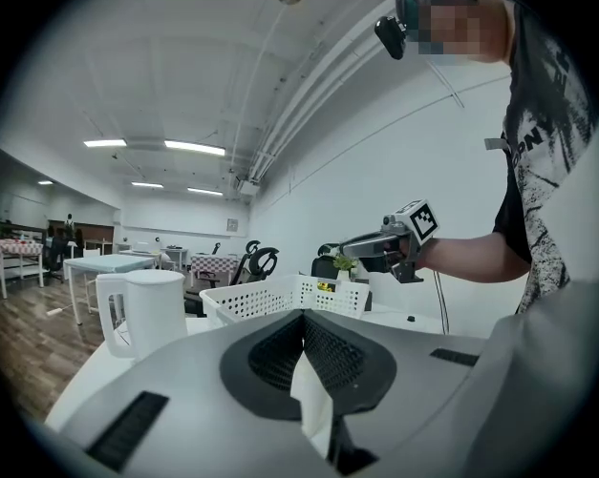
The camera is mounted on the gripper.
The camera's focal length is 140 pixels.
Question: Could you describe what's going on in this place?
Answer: A person in a black and white patterned shirt is holding a gripper device over a table that has a white pitcher and a white basket on it. Behind them is a large room with white walls, a wood-look floor, several tables and chairs, and bright ceiling lights.

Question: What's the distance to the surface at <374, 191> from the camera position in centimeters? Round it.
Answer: 112cm

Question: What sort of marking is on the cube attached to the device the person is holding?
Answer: It has a black and white square marker pattern.

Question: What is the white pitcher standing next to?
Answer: It is standing next to a white plastic basket with holes in its sides.

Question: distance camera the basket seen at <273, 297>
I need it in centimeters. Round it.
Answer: 41cm

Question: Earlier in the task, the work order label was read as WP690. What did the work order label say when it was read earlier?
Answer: The work order label said WP690.

